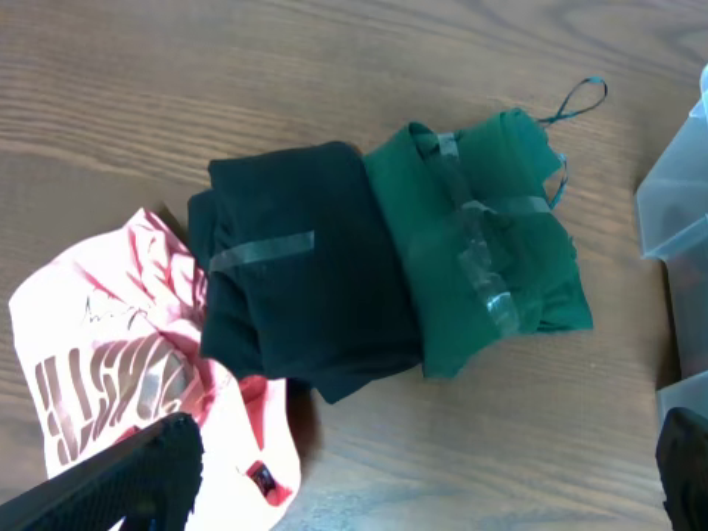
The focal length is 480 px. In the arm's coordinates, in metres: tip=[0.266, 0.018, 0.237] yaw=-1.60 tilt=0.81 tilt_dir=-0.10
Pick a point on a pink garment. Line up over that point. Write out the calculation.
Pink garment: at (106, 309)
Where the gripper would land: (392, 441)
Gap right in the picture ≈ -0.179 m
Gap up in the picture ≈ 0.075 m
Picture right, in the arm's axes = (cos(yaw), sin(yaw)) = (cos(-1.60), sin(-1.60)) = (-0.029, -1.000)
Picture up, in the arm's axes = (-sin(yaw), cos(yaw)) = (1.000, -0.029)
Move = gap right × picture right + gap up × picture up = -0.179 × (-0.029, -1.000) + 0.075 × (1.000, -0.029) = (0.080, 0.177) m
New position = tip + move = (0.266, 0.018) + (0.080, 0.177) = (0.346, 0.195) m
Distance to move = √(0.080² + 0.177²) = 0.194 m
Lined up before the move (within 0.02 m)? 0.194 ≥ 0.02, so no
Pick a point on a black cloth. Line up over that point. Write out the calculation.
Black cloth: at (309, 311)
Where the gripper would land: (392, 441)
Gap right in the picture ≈ -0.053 m
Gap up in the picture ≈ 0.073 m
Picture right, in the arm's axes = (cos(yaw), sin(yaw)) = (cos(-1.60), sin(-1.60)) = (-0.029, -1.000)
Picture up, in the arm's axes = (-sin(yaw), cos(yaw)) = (1.000, -0.029)
Move = gap right × picture right + gap up × picture up = -0.053 × (-0.029, -1.000) + 0.073 × (1.000, -0.029) = (0.075, 0.051) m
New position = tip + move = (0.266, 0.018) + (0.075, 0.051) = (0.341, 0.069) m
Distance to move = √(0.075² + 0.051²) = 0.091 m
Lined up before the move (within 0.02 m)? 0.091 ≥ 0.02, so no
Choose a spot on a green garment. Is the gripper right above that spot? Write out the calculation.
Green garment: at (424, 182)
Where the gripper would land: (392, 441)
Gap right in the picture ≈ 0.017 m
Gap up in the picture ≈ 0.173 m
Picture right, in the arm's axes = (cos(yaw), sin(yaw)) = (cos(-1.60), sin(-1.60)) = (-0.029, -1.000)
Picture up, in the arm's axes = (-sin(yaw), cos(yaw)) = (1.000, -0.029)
Move = gap right × picture right + gap up × picture up = 0.017 × (-0.029, -1.000) + 0.173 × (1.000, -0.029) = (0.173, -0.022) m
New position = tip + move = (0.266, 0.018) + (0.173, -0.022) = (0.439, -0.004) m
Distance to move = √(0.173² + (-0.022)²) = 0.174 m
Lined up (within 0.02 m)? 0.174 ≥ 0.02, so no
